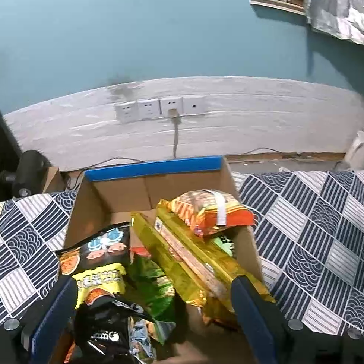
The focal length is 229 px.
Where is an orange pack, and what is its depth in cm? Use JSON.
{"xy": [210, 211], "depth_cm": 24.6}
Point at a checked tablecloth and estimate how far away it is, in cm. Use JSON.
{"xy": [341, 248], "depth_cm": 33.1}
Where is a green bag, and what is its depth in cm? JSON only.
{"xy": [154, 292], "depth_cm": 26.8}
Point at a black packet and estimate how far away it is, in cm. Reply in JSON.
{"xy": [106, 333], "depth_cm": 20.8}
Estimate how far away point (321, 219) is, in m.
0.370
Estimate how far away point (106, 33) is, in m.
0.566
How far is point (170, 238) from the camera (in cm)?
30.0
